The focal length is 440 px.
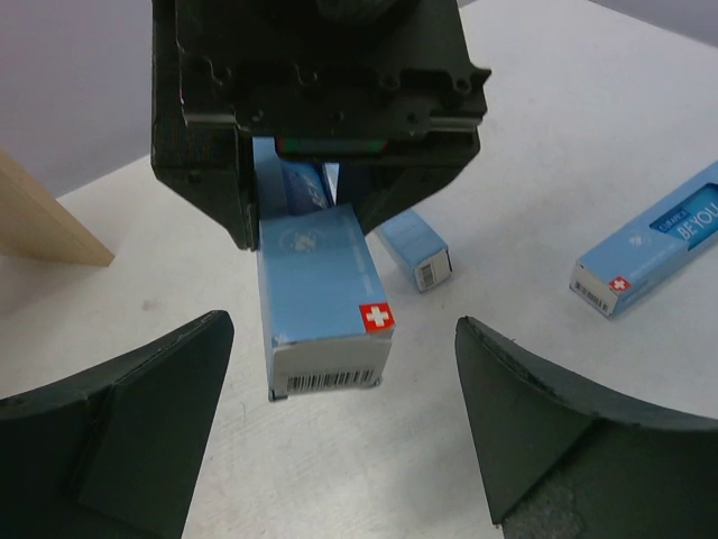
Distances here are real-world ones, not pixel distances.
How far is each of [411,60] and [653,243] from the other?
257 mm

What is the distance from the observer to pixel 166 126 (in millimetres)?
120

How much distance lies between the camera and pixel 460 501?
25.9cm

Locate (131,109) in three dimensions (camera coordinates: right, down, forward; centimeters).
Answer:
(-29.3, -21.5, 57.0)

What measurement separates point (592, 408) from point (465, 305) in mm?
266

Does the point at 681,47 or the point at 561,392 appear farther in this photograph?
the point at 681,47

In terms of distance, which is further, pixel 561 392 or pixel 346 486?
pixel 346 486

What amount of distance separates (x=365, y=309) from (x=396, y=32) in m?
0.08

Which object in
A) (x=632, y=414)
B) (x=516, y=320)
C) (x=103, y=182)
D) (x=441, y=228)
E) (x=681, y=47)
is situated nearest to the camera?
(x=632, y=414)

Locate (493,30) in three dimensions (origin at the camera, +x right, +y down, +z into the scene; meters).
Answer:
(0.176, -0.314, 0.563)

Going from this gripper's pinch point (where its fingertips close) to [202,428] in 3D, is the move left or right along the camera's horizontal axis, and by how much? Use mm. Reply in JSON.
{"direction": "left", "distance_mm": 39}

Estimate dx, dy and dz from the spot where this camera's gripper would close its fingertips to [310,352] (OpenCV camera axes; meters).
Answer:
(-0.009, 0.006, -0.016)

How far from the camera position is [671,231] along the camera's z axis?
0.30m

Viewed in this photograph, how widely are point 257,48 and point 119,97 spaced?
55.3 cm

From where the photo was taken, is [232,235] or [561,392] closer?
[561,392]

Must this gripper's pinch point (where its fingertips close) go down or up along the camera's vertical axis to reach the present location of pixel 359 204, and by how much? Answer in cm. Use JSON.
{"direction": "up", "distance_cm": 4.4}

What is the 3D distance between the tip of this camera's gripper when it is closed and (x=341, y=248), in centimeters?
2.6

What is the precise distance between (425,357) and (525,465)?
233 mm

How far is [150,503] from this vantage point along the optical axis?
9.4 cm

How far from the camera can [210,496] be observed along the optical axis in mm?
296

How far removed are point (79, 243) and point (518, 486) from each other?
471 mm

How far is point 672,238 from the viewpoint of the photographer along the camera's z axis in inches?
11.40

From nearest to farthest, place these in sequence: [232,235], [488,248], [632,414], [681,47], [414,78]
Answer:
1. [632,414]
2. [414,78]
3. [232,235]
4. [488,248]
5. [681,47]

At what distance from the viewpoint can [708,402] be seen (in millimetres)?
259

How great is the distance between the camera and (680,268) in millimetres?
312

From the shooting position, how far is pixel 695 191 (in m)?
0.31

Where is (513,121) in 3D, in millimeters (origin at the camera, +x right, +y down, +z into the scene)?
(160, -156, 448)
